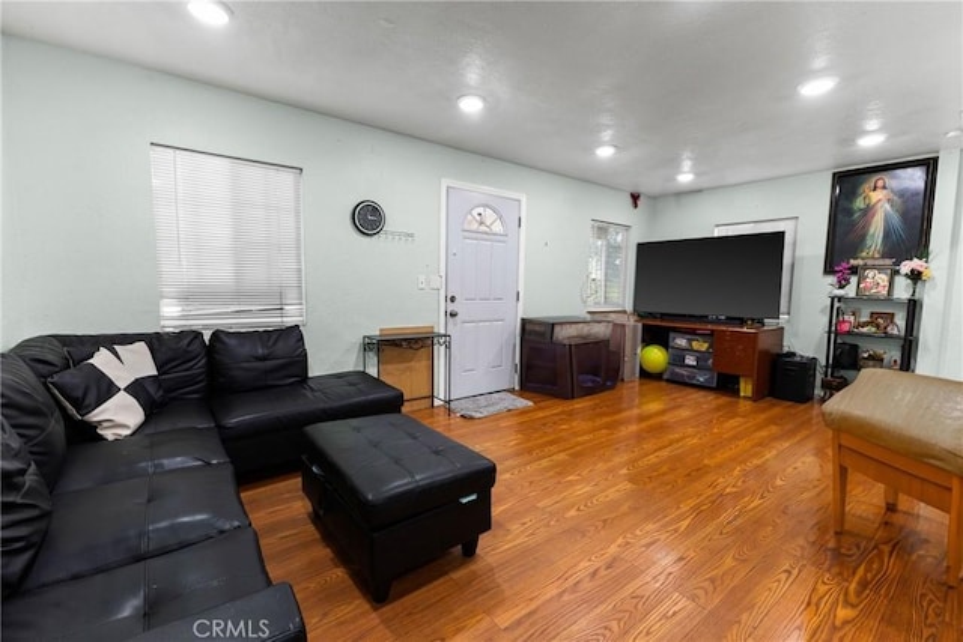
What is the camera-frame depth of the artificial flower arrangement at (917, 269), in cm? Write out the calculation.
Edge pixels: (898, 269), (930, 269)
Actual size across the line of sight ≈ 28.9 cm
Size in the image = 930 - 898 = 32 px
Focal length ≈ 420 px
Depth = focal length * actual size / size in the image = 420 * 28.9 / 32 = 379.3 cm
